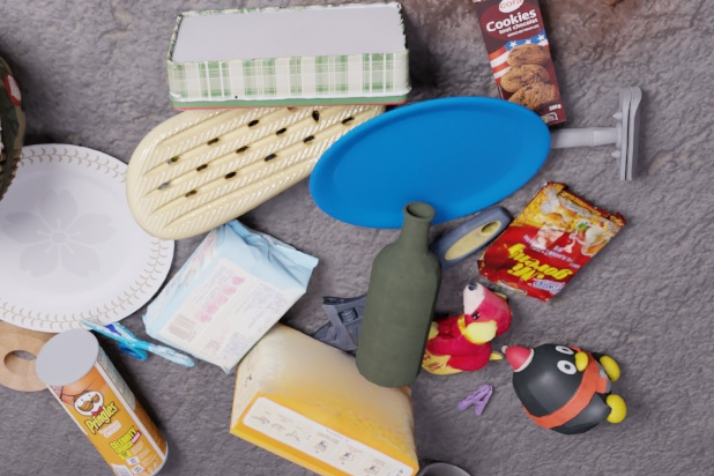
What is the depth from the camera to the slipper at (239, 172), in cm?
100.0
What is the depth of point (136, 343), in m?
1.18
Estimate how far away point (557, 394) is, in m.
1.12
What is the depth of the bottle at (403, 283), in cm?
108.5
